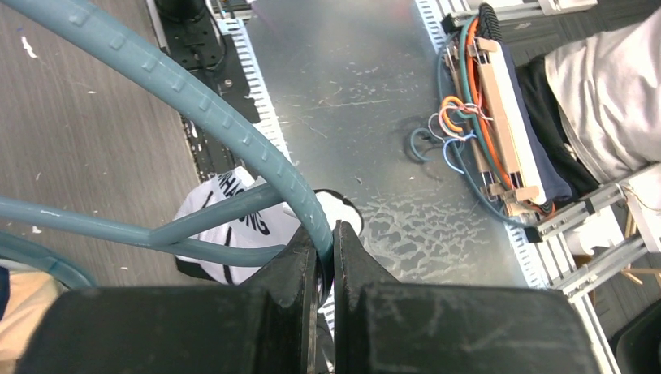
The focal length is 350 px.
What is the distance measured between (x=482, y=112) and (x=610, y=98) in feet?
1.254

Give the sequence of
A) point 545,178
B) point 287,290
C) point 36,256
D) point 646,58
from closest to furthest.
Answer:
1. point 287,290
2. point 36,256
3. point 545,178
4. point 646,58

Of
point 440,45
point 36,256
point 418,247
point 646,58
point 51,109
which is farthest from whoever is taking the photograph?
point 646,58

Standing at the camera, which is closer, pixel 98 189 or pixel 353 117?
pixel 98 189

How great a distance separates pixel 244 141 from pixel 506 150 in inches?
23.24

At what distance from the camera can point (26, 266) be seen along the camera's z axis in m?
0.349

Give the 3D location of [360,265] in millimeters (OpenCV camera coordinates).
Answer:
(8, 21, 93)

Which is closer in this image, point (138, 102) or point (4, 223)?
point (4, 223)

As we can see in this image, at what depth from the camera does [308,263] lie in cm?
9.6

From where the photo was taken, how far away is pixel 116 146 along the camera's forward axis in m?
0.453

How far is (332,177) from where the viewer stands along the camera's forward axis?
538 millimetres

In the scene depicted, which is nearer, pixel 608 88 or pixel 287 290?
pixel 287 290

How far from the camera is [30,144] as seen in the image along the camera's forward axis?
422 mm

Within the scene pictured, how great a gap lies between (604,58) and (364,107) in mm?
596

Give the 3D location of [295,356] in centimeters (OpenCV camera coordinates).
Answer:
(-0.6, 2.9, 6.0)

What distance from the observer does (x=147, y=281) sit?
0.433m

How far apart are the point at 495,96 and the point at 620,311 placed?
0.502m

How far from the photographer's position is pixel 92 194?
1.421 feet

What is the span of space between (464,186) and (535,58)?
0.441m

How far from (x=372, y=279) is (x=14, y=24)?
0.597m

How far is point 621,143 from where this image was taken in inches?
29.37

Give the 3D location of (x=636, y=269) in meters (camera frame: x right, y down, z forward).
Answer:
(0.630, 0.170, 0.720)

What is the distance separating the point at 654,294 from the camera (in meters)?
0.724
